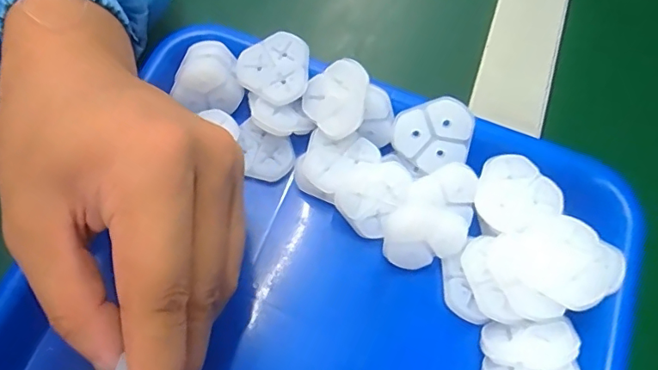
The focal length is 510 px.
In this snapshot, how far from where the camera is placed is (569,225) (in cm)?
23.5

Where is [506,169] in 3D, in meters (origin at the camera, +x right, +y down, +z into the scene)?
(0.081, -0.008, 0.252)

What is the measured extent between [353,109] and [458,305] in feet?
0.34

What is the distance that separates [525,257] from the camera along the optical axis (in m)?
0.24

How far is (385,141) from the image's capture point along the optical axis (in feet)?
0.87

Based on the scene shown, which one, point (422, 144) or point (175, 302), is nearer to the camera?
point (175, 302)

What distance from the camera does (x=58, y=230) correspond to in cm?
15.9

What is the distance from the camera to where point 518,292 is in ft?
0.77

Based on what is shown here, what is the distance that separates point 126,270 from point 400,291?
0.15 metres

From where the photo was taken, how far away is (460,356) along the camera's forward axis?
25.2 centimetres

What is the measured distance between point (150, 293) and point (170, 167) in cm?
3.8

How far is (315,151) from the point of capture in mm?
254

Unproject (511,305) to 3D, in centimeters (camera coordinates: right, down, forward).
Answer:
(7.7, 5.1, 23.7)

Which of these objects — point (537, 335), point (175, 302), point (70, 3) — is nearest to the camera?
point (175, 302)

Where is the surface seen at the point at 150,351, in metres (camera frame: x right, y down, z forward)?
(-0.051, 0.048, 0.144)

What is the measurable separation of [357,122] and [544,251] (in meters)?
0.10

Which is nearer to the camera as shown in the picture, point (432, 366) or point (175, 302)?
point (175, 302)

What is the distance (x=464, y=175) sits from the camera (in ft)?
0.82

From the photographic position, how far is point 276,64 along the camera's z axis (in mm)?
257

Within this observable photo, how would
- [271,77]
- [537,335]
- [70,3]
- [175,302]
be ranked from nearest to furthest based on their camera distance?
[175,302] < [70,3] < [537,335] < [271,77]

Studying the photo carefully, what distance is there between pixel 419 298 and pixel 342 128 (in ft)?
0.29

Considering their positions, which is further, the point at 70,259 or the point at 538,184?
the point at 538,184

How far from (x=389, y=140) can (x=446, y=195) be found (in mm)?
40
